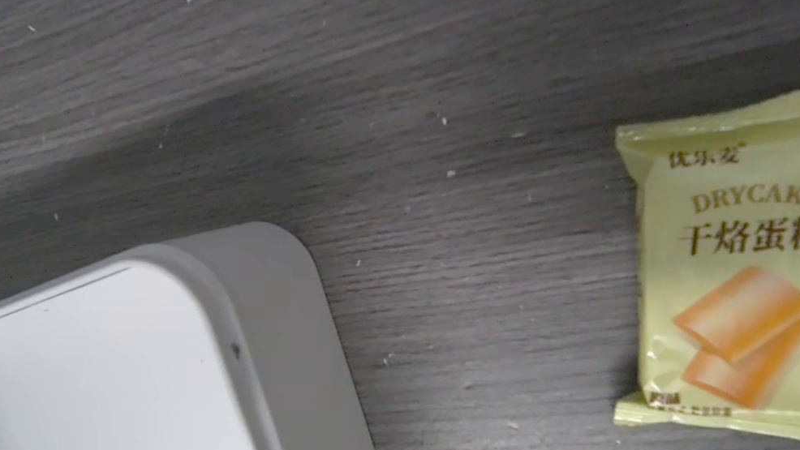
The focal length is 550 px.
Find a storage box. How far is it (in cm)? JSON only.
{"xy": [125, 424], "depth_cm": 21.1}
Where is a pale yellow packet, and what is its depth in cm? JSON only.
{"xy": [747, 177], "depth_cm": 12.9}
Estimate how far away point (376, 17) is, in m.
0.16
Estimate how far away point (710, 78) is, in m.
0.14
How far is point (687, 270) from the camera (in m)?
0.14
